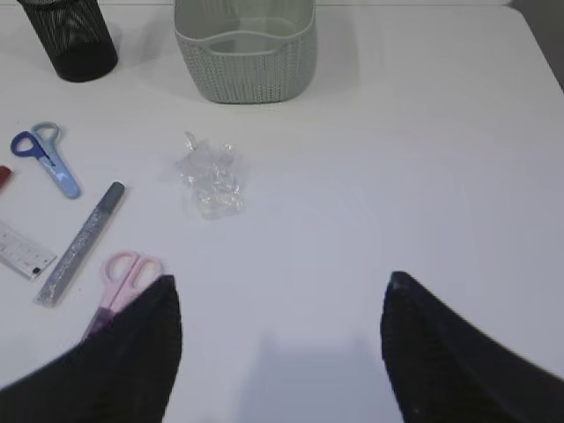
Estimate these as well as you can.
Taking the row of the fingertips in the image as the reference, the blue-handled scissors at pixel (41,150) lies above it.
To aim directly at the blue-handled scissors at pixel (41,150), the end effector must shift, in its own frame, down.
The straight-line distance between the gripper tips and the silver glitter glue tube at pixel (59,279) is 0.318 meters.
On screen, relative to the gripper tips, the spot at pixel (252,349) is lower.
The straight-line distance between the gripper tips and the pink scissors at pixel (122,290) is 0.289 meters.
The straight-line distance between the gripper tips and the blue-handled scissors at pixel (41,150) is 0.440 meters.
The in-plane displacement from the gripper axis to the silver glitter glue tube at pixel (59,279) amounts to 0.184 meters to the left and 0.146 meters down.
